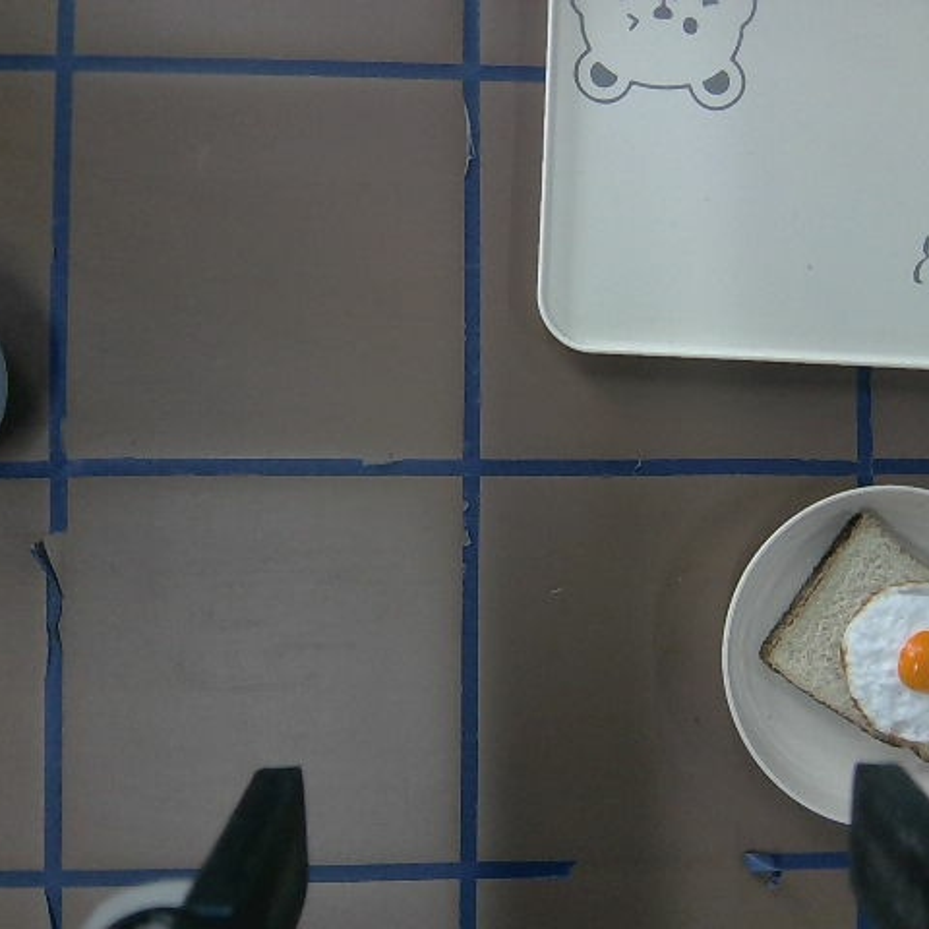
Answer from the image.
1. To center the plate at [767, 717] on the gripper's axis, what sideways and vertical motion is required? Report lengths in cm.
right by 14.2 cm / down by 13.0 cm
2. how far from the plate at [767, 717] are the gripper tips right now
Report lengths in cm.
~40.6 cm
